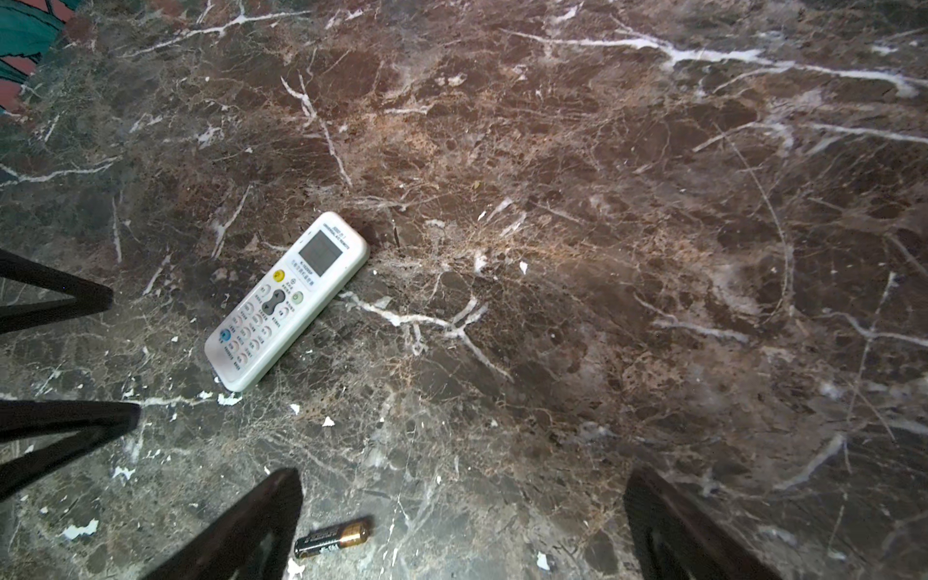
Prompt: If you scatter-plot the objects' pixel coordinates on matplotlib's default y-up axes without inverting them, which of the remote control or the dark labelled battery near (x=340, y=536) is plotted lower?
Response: The remote control

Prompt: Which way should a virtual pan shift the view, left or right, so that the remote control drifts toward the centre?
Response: Left

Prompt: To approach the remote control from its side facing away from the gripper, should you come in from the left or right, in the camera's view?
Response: Left

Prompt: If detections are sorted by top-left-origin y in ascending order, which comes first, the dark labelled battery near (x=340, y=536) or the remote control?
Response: The remote control

